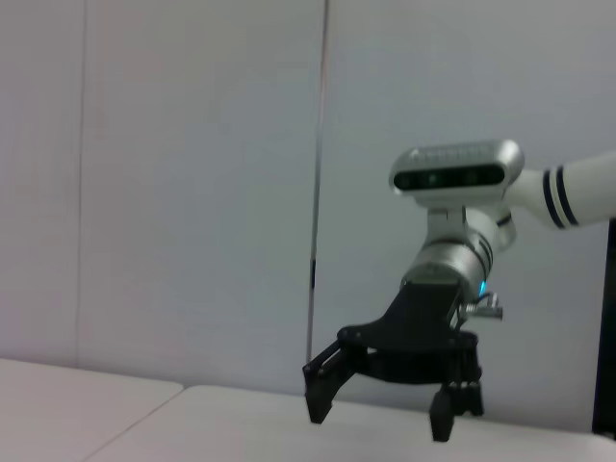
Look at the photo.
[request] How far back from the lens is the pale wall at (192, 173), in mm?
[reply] 871 millimetres.
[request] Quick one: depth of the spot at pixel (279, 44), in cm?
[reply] 83.2 centimetres.
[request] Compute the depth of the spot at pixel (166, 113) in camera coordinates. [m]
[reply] 0.875 metres.
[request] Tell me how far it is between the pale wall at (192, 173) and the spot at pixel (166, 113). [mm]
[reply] 99 millimetres.
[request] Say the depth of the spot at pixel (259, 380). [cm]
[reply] 86.7 centimetres.
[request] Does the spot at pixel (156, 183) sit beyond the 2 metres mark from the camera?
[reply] No.
